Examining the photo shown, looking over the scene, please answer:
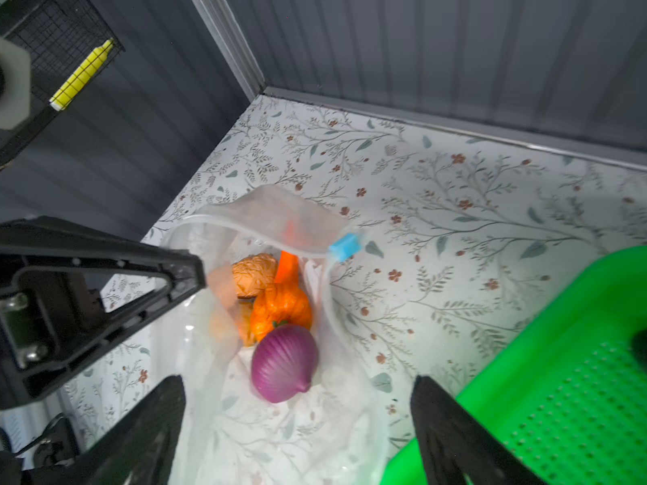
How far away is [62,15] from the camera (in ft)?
1.234

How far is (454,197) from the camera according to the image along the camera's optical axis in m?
0.399

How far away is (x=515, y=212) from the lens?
0.365 metres

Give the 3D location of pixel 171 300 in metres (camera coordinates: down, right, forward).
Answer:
(0.026, -0.073, 0.124)

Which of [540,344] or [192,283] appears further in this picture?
[540,344]

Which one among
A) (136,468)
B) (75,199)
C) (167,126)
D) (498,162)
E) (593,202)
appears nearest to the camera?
(136,468)

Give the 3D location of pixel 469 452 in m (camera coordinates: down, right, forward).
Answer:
(0.046, 0.034, 0.069)

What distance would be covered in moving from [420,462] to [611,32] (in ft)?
1.390

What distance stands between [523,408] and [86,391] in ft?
2.079

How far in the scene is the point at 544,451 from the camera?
10.56 inches

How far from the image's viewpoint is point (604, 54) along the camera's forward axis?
317 mm

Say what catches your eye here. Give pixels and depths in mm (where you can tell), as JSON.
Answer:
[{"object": "purple onion", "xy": [284, 363], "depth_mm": 265}, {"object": "zipper strip", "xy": [260, 225]}, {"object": "orange pumpkin", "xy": [282, 309], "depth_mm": 319}, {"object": "carrot", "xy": [289, 265], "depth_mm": 380}]

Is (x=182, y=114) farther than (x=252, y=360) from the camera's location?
Yes

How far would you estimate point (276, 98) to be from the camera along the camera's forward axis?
0.637 metres

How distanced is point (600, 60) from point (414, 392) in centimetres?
42.0

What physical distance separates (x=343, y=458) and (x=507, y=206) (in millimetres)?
347

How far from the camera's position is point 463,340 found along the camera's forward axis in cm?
32.4

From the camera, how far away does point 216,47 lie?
0.603m
